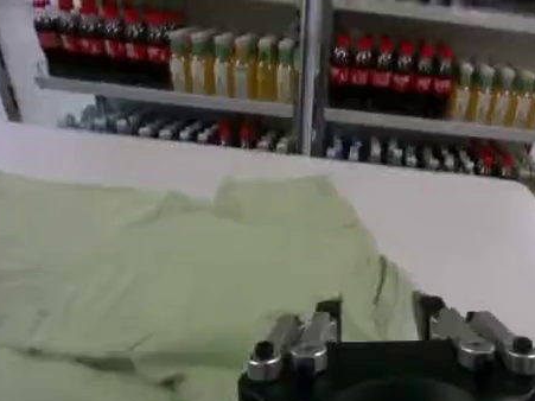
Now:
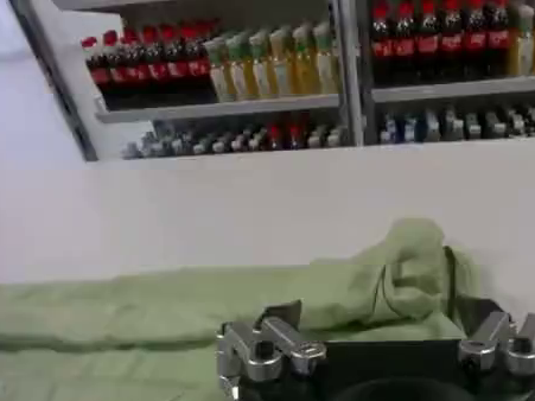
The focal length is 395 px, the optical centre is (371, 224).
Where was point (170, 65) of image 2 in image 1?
[128, 45]
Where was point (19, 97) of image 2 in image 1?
out of view
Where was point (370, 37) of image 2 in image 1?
[330, 61]
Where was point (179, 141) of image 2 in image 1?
[124, 121]
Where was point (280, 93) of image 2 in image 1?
[237, 94]
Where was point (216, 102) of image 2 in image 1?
[170, 90]
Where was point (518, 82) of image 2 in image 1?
[453, 126]
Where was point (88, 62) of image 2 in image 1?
[36, 22]
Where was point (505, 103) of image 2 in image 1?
[441, 142]
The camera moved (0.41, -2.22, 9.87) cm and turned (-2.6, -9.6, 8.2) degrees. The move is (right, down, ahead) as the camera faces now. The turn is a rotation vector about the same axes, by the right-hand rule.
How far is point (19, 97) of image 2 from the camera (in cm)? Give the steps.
In image 1: out of view, so can't triangulate
Depth ≈ 200.4 cm
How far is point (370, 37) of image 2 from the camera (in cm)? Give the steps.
In image 1: (330, 61)
Lens distortion: small
Corrected for the turn = (330, 61) rotated by (2.6, 9.6, -8.2) degrees = (372, 44)
Disparity in y = 44 - 37 = 7 px, too small to triangulate
Depth ≈ 121.0 cm
